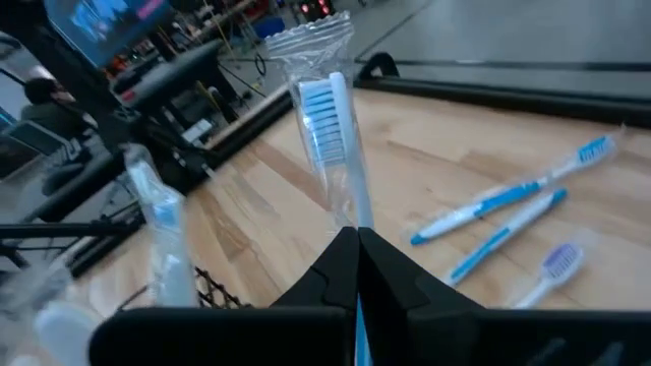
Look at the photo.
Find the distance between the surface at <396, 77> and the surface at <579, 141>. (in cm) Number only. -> 30.4
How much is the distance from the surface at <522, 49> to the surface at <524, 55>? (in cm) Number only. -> 9.0
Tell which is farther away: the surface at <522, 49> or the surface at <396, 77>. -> surface at <522, 49>
